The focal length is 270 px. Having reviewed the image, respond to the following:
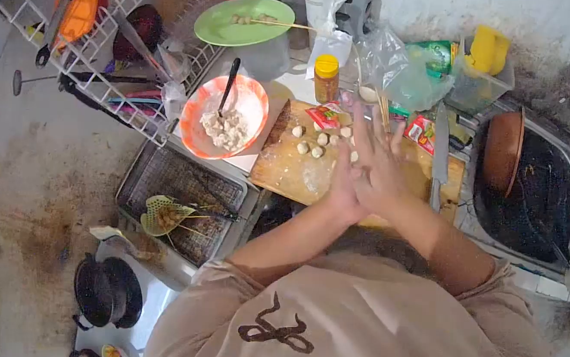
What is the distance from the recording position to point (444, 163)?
1.487 feet

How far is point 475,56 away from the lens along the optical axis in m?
0.39

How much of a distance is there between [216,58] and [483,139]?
0.69 meters

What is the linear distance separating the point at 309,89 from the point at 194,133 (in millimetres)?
275

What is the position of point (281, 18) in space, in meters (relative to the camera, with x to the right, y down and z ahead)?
(-0.015, -0.339, 0.493)

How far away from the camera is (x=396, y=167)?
0.33 metres

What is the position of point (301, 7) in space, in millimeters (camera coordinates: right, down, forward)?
(25, -369, 490)

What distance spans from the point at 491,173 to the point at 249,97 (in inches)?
22.18

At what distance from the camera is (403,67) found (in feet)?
1.40

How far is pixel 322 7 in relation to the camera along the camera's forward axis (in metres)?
0.45

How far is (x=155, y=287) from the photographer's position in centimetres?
64.5

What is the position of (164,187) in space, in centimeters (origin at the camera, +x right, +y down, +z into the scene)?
(-40.0, 3.4, 81.6)

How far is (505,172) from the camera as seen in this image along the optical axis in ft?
1.41

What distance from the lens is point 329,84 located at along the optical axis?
488 mm

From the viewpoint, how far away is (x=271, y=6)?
1.638 ft
